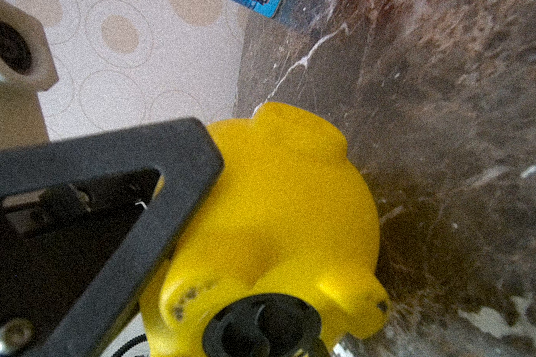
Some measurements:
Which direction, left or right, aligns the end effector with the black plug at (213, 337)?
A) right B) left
B

